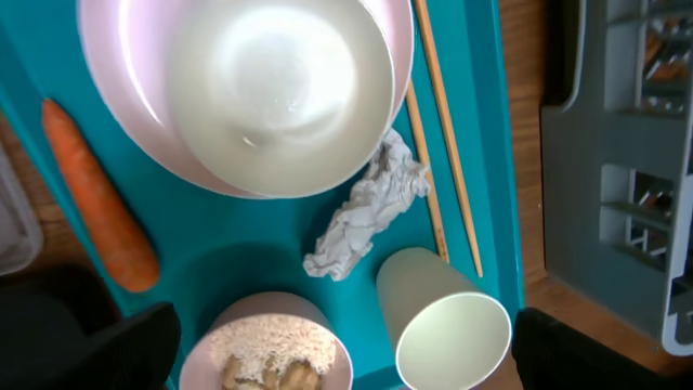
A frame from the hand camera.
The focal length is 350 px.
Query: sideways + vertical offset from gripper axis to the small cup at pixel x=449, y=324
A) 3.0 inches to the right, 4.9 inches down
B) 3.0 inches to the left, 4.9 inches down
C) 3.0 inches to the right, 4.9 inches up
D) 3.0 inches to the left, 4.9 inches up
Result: A
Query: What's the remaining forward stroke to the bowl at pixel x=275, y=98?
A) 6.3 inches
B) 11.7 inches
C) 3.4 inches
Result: A
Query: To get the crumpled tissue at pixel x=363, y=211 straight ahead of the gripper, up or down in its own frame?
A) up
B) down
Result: B
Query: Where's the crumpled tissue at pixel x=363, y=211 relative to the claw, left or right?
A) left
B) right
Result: B
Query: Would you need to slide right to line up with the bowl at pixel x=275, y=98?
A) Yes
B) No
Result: B
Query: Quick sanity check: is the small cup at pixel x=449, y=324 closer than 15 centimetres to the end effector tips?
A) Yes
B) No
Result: B
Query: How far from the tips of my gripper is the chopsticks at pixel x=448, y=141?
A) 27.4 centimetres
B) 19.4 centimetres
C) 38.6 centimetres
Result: B
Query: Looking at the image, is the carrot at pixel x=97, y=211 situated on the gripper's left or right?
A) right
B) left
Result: B
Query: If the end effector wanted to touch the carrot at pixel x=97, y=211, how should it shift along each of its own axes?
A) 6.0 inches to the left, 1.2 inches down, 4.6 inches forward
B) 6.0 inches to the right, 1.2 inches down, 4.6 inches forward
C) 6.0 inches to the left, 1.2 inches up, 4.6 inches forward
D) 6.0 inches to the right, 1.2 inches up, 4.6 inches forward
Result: A
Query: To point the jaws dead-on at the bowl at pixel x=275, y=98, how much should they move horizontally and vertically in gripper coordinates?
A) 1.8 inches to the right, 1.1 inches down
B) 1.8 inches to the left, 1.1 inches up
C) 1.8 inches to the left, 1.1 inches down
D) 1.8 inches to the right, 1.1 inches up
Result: B
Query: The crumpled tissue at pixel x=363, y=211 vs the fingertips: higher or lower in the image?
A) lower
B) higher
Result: B
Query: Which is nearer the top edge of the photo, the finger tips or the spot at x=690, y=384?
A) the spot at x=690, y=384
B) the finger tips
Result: B
